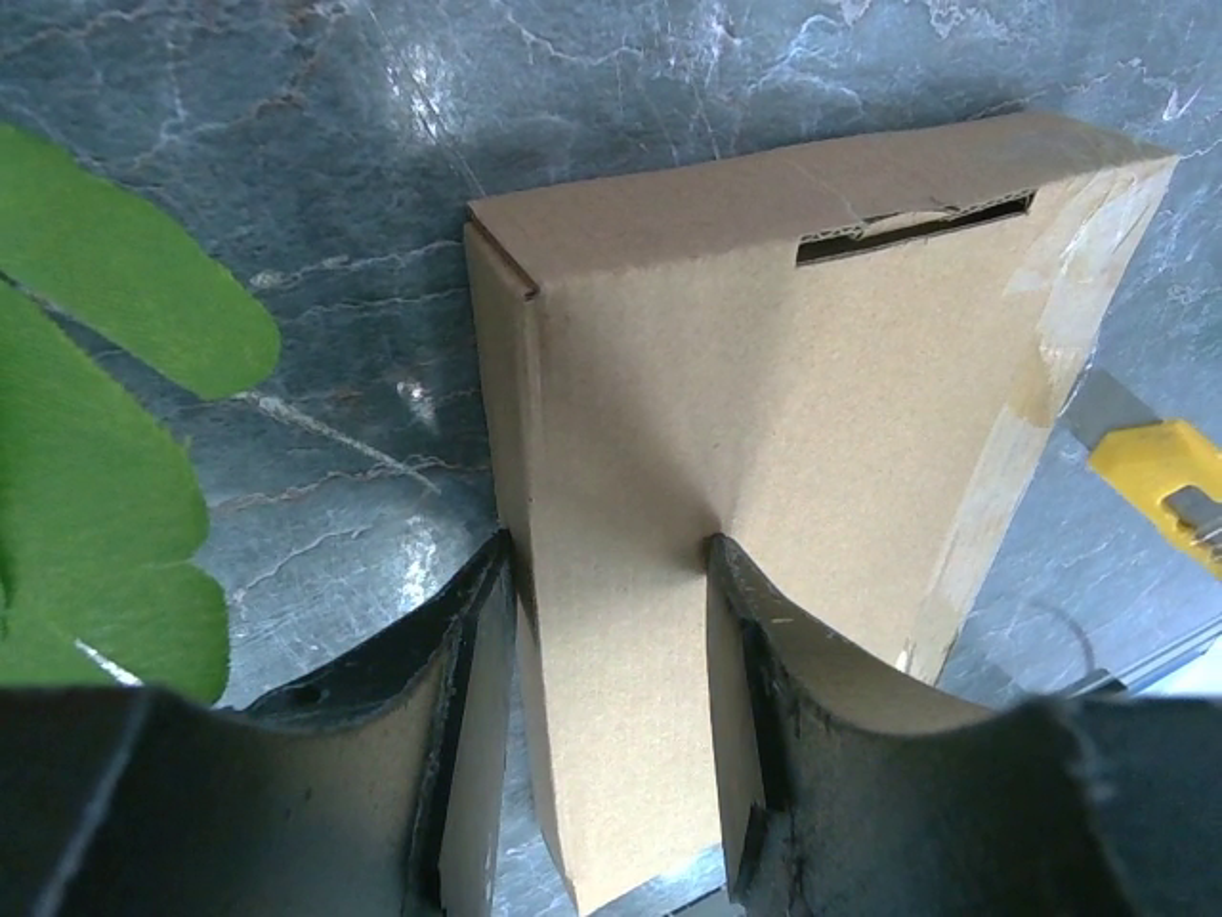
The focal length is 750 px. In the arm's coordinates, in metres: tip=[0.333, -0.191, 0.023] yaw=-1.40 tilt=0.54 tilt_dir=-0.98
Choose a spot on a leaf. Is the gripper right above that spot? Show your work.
Leaf: at (86, 243)
Going straight down, the gripper lands at: (611, 558)
Offset right in the picture ~ -0.065 m
Offset up in the picture ~ 0.073 m
Picture right, in the arm's axes = (cos(yaw), sin(yaw)) = (cos(-1.40), sin(-1.40)) = (0.170, -0.985)
Picture up, in the arm's axes = (-sin(yaw), cos(yaw)) = (0.985, 0.170)
Move = offset right * picture right + offset up * picture up = -0.065 * (0.170, -0.985) + 0.073 * (0.985, 0.170) = (0.061, 0.076) m
Goal = tip + move = (0.333, -0.191) + (0.061, 0.076) = (0.394, -0.115) m
Length of the move = sqrt(0.061**2 + 0.076**2) = 0.097 m
Lined up (within 0.02 m)? 0.097 >= 0.02, so no
